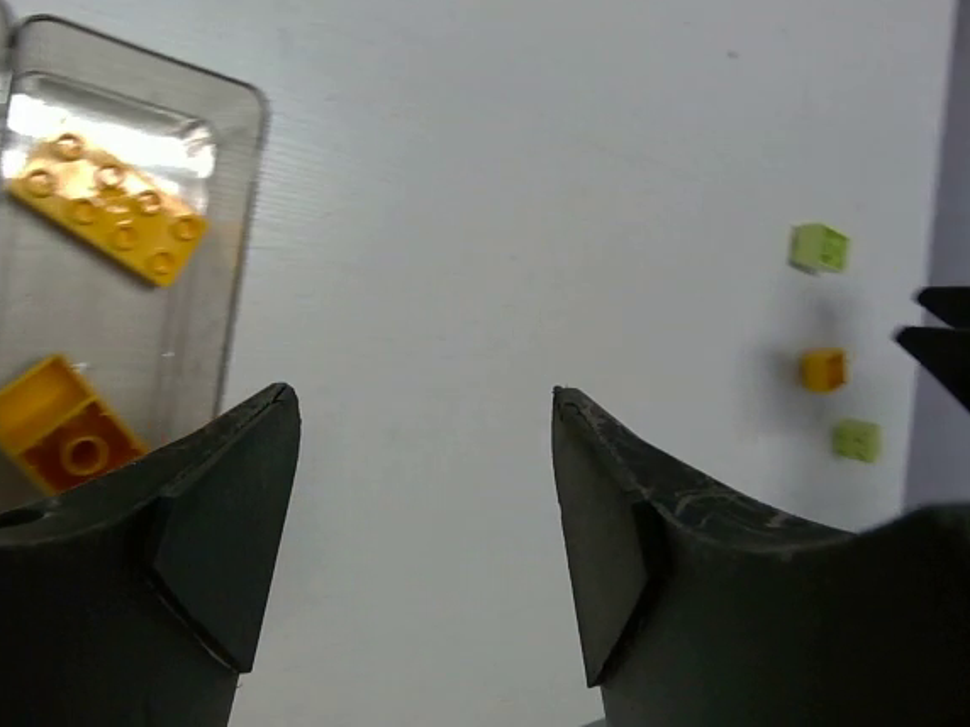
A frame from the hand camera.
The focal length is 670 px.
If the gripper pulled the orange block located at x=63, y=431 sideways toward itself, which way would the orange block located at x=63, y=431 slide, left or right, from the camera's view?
Right

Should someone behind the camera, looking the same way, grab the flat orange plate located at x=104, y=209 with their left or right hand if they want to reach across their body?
Right

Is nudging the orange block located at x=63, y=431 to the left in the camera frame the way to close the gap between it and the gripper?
No

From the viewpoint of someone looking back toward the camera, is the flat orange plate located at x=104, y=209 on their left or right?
Right

